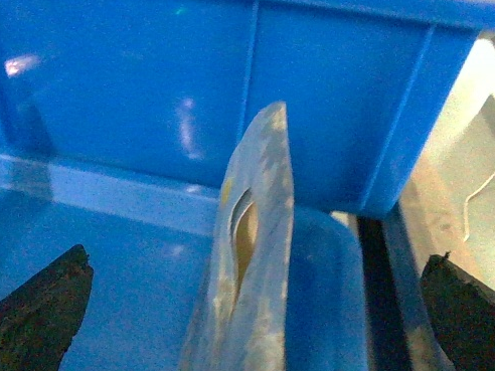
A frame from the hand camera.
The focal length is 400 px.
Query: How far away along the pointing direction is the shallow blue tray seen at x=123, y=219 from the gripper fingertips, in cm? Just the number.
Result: 17.2
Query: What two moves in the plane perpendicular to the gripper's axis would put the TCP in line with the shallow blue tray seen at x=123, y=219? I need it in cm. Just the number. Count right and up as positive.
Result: -8.8, -12.1
